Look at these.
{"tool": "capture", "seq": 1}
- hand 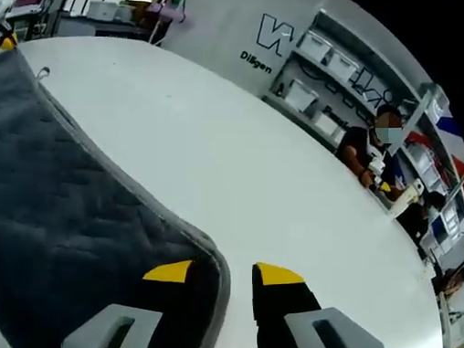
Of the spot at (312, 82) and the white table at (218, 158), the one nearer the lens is the white table at (218, 158).
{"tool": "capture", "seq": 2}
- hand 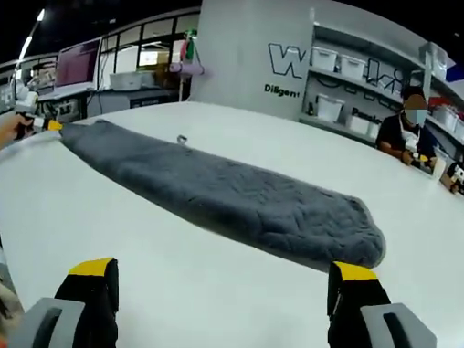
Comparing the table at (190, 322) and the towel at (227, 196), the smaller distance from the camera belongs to the table.
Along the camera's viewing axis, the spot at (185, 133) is 51.2 centimeters out.
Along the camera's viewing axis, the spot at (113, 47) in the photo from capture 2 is 376.5 centimeters out.
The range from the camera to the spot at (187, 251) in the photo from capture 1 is 11.8 centimeters.
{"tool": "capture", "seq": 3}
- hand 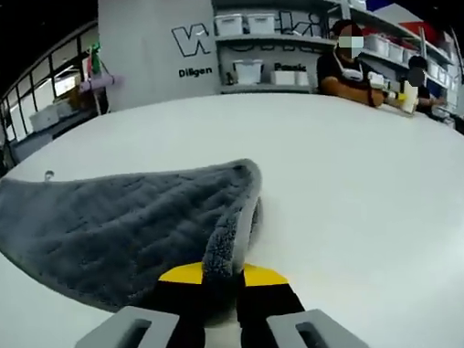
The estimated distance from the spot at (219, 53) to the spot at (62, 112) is 225.2 centimeters.
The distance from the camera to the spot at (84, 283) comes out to 9.4 centimeters.
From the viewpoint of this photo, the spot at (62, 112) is 170.9 centimeters away.
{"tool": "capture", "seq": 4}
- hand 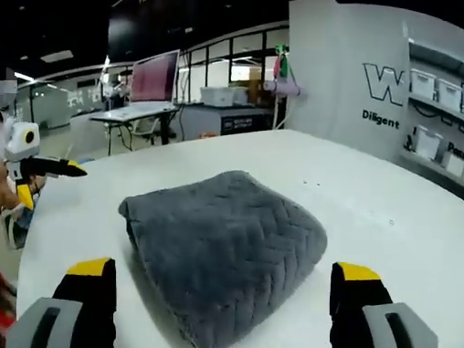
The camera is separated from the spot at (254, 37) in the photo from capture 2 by 228.7 centimeters.
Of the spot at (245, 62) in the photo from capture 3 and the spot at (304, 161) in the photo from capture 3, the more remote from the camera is the spot at (245, 62) in the photo from capture 3.
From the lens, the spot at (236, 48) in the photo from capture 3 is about 214.7 centimeters away.
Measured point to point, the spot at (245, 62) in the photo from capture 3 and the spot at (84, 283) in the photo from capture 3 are 219.7 centimeters apart.
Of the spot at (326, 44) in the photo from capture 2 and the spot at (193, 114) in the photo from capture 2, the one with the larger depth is the spot at (326, 44) in the photo from capture 2.
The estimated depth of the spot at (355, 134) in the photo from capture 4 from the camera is 214.4 centimeters.
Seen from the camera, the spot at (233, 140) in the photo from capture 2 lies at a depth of 51.4 centimeters.
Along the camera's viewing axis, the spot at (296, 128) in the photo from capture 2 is 84.7 centimeters out.
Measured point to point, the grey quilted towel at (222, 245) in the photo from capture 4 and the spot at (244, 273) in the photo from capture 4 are 3.3 centimeters apart.
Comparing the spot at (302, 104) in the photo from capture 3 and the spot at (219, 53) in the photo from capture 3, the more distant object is the spot at (219, 53) in the photo from capture 3.
